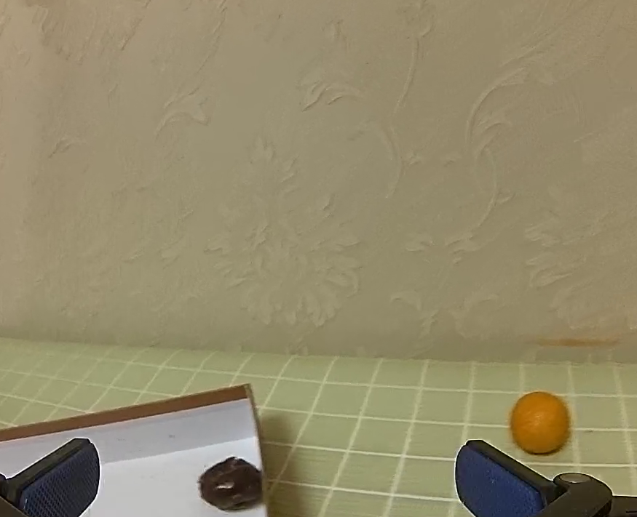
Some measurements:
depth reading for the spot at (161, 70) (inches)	16.5
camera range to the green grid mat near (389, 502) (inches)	11.8
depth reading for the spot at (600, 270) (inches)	14.8
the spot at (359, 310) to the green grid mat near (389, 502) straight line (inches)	7.3
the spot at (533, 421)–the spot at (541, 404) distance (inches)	0.5
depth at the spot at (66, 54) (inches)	17.2
